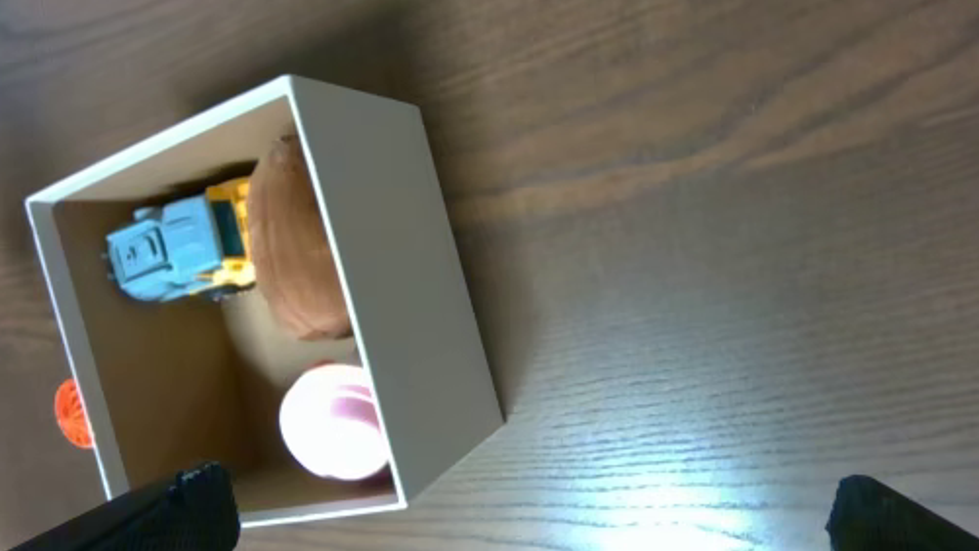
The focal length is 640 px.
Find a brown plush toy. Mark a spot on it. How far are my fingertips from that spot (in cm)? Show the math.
Where the fingertips would meet: at (526, 519), depth ≈ 9.5 cm
Brown plush toy: at (296, 276), depth ≈ 29.1 cm
Forward = object depth - fingertip depth = 29.1 - 9.5 = 19.6 cm
Right of the fingertips ≈ -10.6 cm
Down from the fingertips ≈ -3.9 cm
Straight-line distance = sqrt(forward^2 + right^2 + down^2) = sqrt(19.6^2 + (-10.6)^2 + (-3.9)^2) = 22.6 cm
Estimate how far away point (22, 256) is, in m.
0.497
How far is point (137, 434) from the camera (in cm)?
36.5
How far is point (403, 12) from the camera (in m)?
0.351
